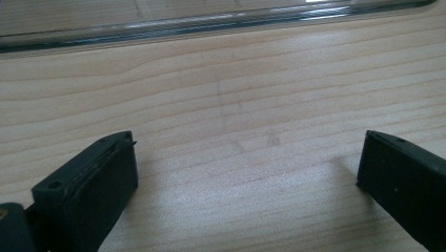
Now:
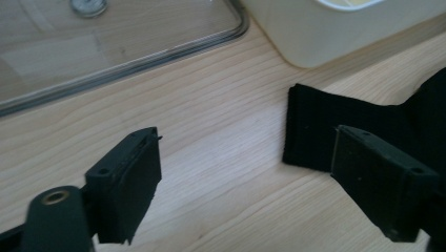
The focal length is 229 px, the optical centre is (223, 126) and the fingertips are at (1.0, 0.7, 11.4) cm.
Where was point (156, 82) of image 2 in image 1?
[279, 47]
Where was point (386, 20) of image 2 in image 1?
out of view
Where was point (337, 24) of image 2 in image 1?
out of view
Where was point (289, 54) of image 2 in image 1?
out of view
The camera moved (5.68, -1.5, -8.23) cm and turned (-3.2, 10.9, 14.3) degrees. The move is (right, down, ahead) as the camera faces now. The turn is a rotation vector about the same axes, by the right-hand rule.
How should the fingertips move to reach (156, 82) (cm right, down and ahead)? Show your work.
Match in image 1: (279, 47)
Lens distortion: small
Without the rotation = (279, 47) rotated by (3.2, -10.9, -14.3) degrees = (213, 28)
Shift in x = 213 - 156 = 57 px
Pixels from centre = 213 - 223 = -10 px
Depth = (focal length * move right - pixels from centre * move ahead) / shift = (229 * 5.68 - (-10) * (-8.23)) / 57 = (1300.72 - 82.3) / 57 = 1218.42 / 57 = 21.4 cm
Right of the camera = (x - centre x) * depth / focal length = (156 - 223) * 21.4 / 229 = -6.3 cm
Down from the camera = (y - centre y) * depth / focal length = (82 - 126) * 21.4 / 229 = -4.1 cm
Offset = (right, down, depth) - fingertips = (-6.3, -4.1, 21.4) - (1.0, 0.7, 11.4) = (-7.3, -4.8, 10.0) cm
Is that point where the fingertips would close? no
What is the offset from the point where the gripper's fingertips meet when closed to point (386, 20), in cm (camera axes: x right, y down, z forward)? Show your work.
Match in image 1: out of view, so can't triangulate
Estimated depth ~ 20.2 cm
Right of the camera ~ 14.6 cm
Down from the camera ~ -9.5 cm
Offset = (right, down, depth) - fingertips = (14.6, -9.5, 20.2) - (1.0, 0.7, 11.4) = (13.6, -10.2, 8.8) cm
Is that point where the fingertips would close? no
